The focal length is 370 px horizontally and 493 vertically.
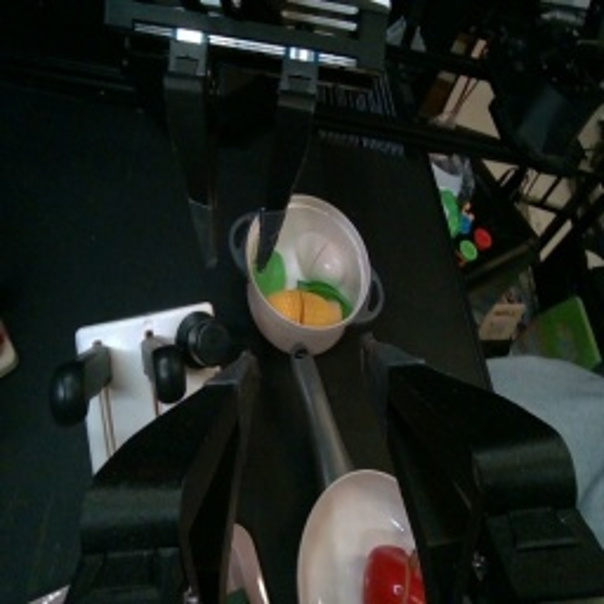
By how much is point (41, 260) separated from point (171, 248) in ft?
0.37

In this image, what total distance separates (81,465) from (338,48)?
281mm

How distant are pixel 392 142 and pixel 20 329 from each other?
1.476ft

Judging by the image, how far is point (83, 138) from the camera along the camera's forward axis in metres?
0.40

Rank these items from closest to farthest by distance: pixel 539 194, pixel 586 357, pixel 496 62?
pixel 496 62 < pixel 586 357 < pixel 539 194

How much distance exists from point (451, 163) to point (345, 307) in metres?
0.45

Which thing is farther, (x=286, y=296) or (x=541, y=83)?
(x=541, y=83)

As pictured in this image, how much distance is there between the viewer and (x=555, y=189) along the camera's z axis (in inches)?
41.08

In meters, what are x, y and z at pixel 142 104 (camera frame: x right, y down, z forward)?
(-0.191, -0.178, 0.436)

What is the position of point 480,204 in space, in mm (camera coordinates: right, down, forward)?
(325, -139, 677)

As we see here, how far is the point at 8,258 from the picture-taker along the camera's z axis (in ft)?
1.08

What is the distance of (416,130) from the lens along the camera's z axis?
0.50 m

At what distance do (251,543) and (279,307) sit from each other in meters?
0.14

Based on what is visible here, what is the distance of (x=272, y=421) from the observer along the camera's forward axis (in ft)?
1.05

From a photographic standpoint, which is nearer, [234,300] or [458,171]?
[234,300]

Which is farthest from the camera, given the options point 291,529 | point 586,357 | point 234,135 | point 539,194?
point 539,194

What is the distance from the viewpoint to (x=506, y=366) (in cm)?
56.2

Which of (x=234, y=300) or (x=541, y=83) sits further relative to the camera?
(x=541, y=83)

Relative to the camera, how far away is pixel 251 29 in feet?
0.62

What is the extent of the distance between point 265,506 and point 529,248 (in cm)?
60.7

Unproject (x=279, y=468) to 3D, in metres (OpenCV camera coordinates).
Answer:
(-0.020, 0.102, 0.307)

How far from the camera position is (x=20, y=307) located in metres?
0.31

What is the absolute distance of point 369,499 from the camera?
296mm
